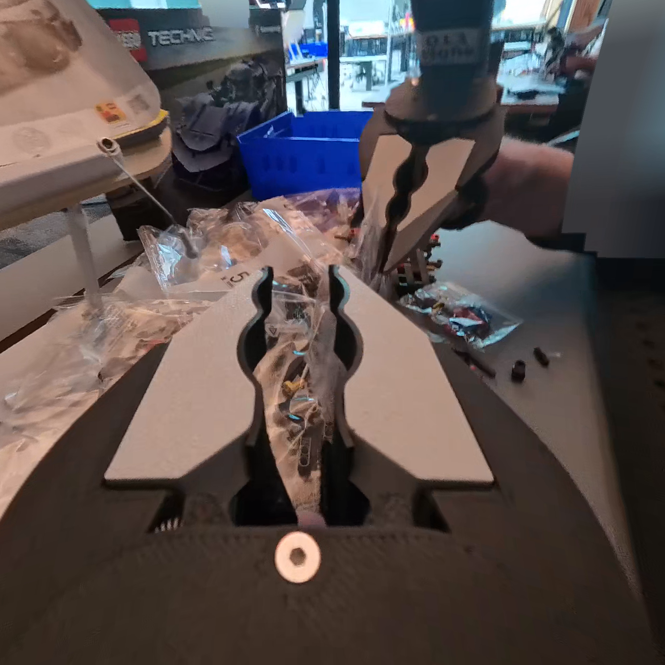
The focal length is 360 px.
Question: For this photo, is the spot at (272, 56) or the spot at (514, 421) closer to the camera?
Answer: the spot at (514, 421)

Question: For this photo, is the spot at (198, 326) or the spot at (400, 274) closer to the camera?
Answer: the spot at (198, 326)

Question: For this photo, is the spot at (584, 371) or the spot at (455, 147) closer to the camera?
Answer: the spot at (455, 147)

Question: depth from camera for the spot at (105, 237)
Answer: 0.501 m

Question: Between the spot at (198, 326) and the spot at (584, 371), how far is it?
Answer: 0.316 m

